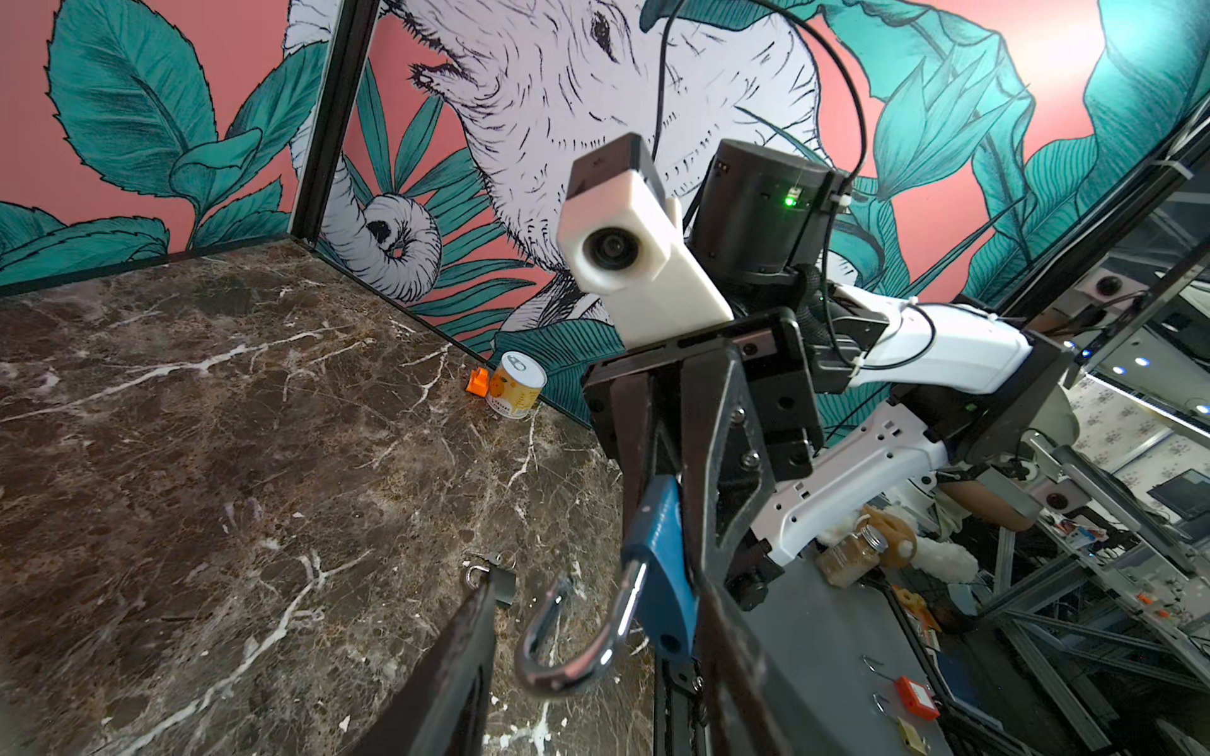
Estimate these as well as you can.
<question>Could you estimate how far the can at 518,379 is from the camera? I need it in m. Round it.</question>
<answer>0.61</answer>
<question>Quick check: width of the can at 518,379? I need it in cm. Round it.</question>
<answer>7</answer>
